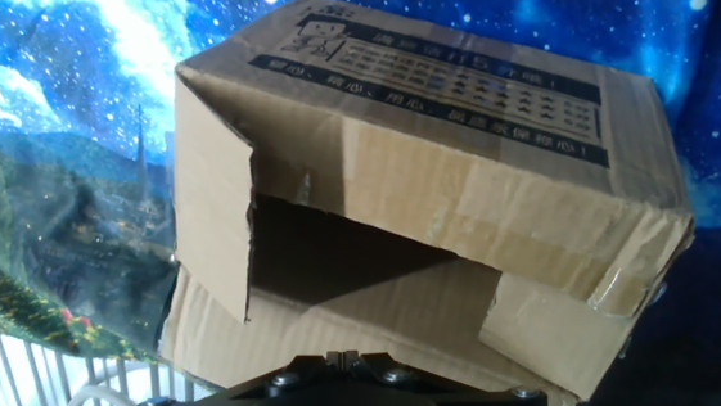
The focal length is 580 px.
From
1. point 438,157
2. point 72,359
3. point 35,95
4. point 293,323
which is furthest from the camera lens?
point 72,359

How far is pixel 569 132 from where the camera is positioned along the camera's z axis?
0.810 feet

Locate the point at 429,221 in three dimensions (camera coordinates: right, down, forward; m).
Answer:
(0.029, 0.008, 0.246)

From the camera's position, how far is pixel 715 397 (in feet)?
1.395

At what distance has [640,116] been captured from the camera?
0.275 meters

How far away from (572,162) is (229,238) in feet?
0.471

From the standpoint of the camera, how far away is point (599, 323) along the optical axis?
247 mm

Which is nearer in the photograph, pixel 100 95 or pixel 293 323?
pixel 293 323

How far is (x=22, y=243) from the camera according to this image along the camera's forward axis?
50.9 cm

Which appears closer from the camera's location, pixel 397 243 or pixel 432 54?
pixel 432 54

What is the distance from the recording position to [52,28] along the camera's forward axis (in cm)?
40.9

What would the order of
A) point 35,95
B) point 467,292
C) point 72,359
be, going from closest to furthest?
point 467,292 < point 35,95 < point 72,359

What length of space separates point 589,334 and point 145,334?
38.4 cm

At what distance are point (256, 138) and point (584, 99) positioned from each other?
15.5cm

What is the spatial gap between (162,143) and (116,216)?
0.098m

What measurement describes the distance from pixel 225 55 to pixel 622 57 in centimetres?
21.2

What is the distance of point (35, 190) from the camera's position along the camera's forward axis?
497 millimetres

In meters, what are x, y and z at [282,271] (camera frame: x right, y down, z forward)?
(-0.041, 0.036, 0.302)

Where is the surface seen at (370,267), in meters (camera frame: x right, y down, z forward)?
(0.006, 0.035, 0.316)

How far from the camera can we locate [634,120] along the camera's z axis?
26.8cm

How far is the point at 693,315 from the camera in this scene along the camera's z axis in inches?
15.50

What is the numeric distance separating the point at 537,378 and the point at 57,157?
404 mm

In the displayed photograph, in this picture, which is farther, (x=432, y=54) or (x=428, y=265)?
(x=428, y=265)
